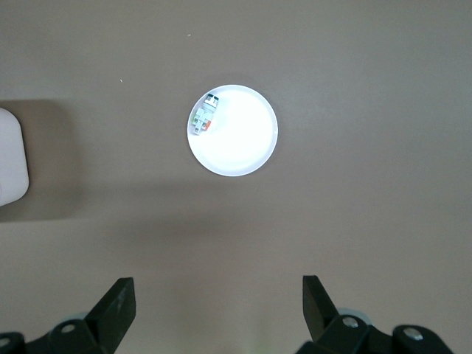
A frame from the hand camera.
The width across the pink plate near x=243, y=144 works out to 7.3 inches.
